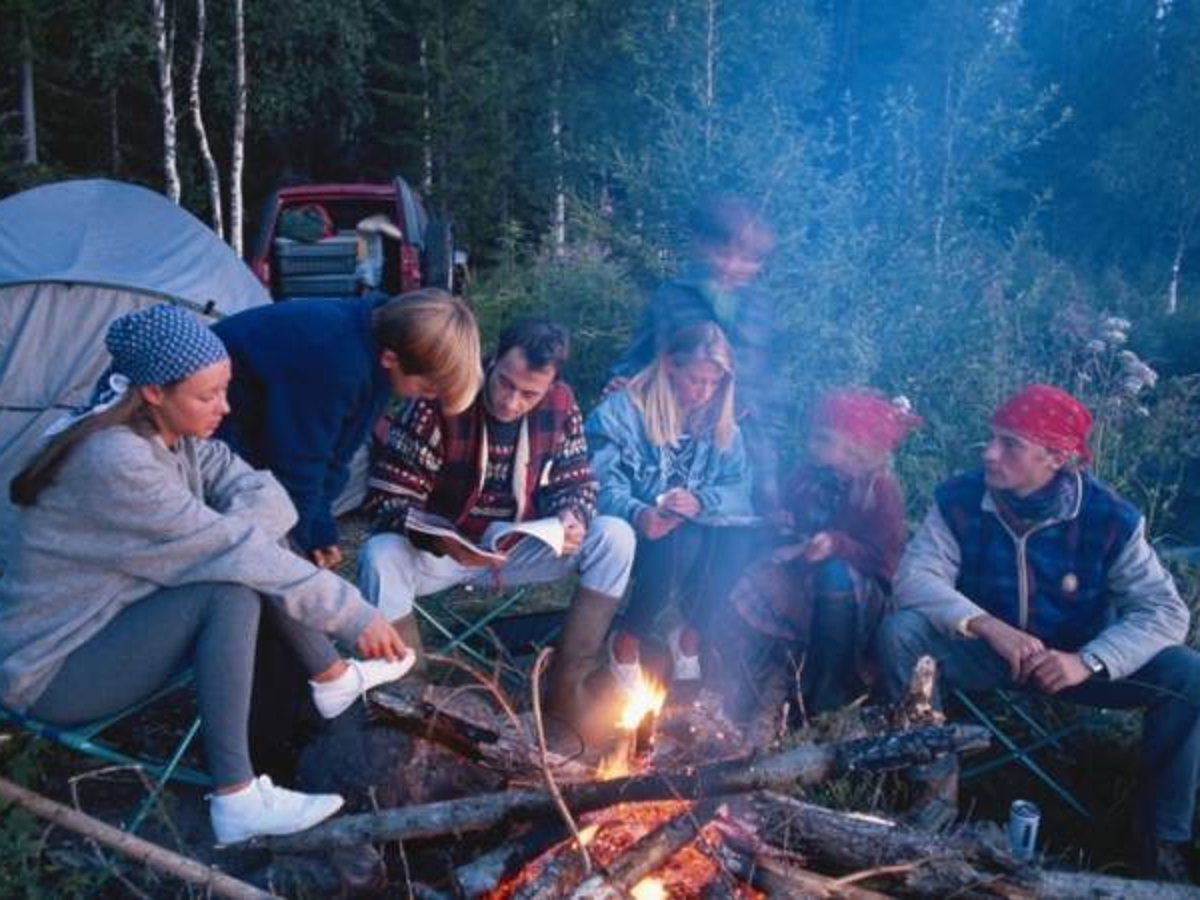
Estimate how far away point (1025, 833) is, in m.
2.424
